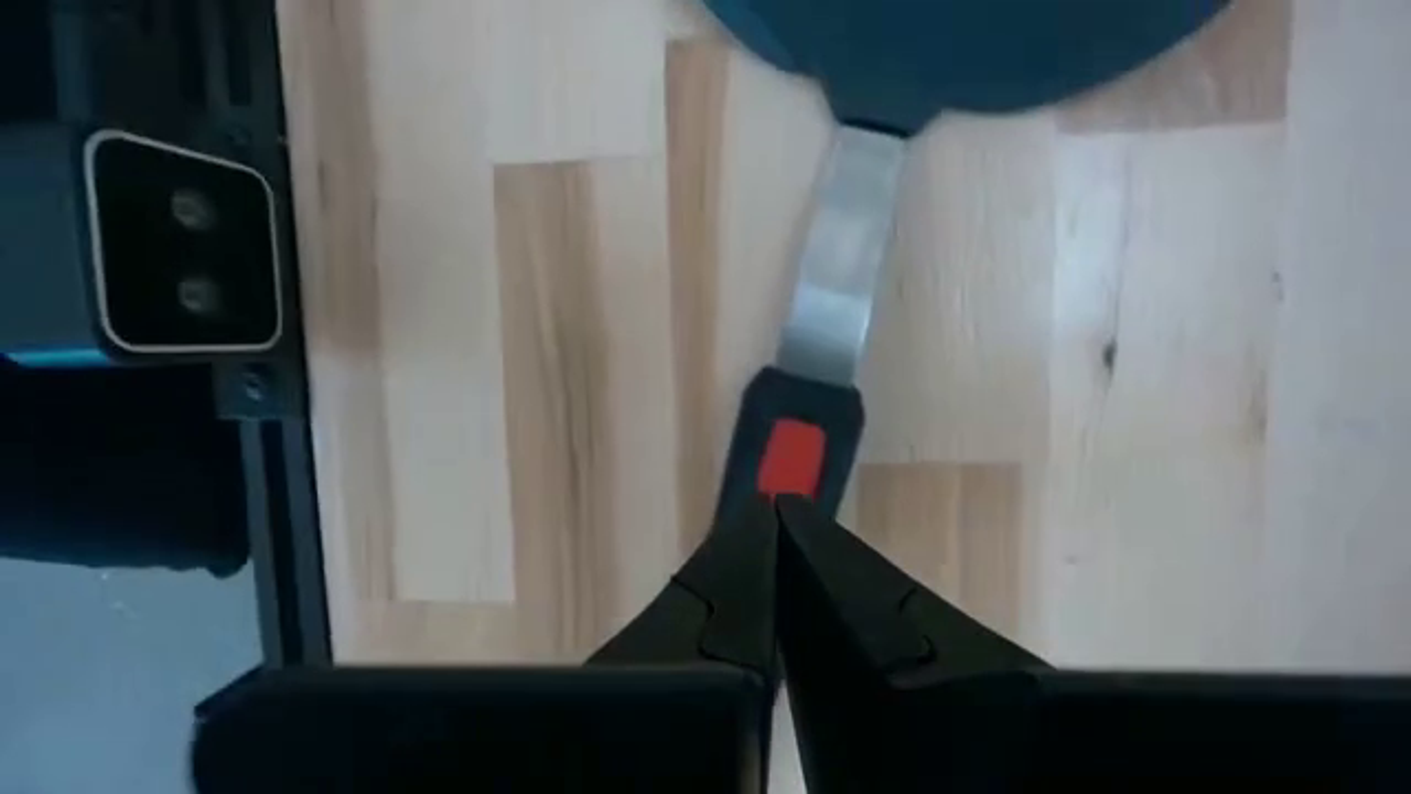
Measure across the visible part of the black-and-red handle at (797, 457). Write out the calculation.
Actual size ≈ 2.6 cm
Edge pixels: (732, 441), (849, 470)
Apparent size = √((849 − 732)² + (470 − 441)²) = 121 px
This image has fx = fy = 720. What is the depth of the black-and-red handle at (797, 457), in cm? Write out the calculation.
Distance from the camera = focal length × actual size / apparent size = 720 × 2.6 / 121 = 15.5 cm
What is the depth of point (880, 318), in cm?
16.7
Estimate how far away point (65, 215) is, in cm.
13.5
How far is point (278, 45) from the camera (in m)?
0.179
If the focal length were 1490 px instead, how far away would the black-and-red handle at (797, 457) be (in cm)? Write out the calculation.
Distance from the camera = focal length × actual size / apparent size = 1490 × 2.6 / 121 = 32.0 cm
